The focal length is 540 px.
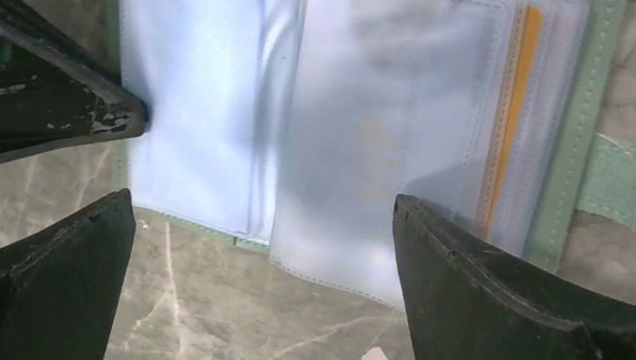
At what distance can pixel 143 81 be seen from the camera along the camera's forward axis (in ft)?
0.61

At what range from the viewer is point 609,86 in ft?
0.46

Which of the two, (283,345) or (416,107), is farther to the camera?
(283,345)

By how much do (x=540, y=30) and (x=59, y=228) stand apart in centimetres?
12.7

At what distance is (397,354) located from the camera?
192 millimetres

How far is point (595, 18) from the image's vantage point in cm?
13.7

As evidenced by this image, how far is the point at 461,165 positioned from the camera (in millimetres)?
155

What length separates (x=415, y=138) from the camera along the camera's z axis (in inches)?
6.11

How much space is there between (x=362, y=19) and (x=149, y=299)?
15.2 centimetres

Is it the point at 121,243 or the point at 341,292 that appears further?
the point at 341,292

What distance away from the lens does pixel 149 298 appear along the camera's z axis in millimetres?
231

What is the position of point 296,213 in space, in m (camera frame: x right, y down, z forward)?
(-0.007, 0.010, 0.174)

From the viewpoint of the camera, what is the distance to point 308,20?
0.15 metres

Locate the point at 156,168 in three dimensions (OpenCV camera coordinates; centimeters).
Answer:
(-6.1, -0.4, 19.8)

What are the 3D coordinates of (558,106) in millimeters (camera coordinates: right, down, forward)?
(64, -20, 147)

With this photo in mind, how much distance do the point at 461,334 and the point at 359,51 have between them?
0.273 ft

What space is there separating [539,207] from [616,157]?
0.02m

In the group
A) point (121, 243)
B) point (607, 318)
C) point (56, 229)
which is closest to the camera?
point (607, 318)

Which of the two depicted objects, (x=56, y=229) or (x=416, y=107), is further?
(x=416, y=107)

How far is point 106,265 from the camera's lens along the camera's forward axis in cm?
12.6

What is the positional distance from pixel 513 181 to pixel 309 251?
0.07 metres

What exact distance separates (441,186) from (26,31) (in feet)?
0.43

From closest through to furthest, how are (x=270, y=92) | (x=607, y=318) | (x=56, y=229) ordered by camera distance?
(x=607, y=318) < (x=56, y=229) < (x=270, y=92)
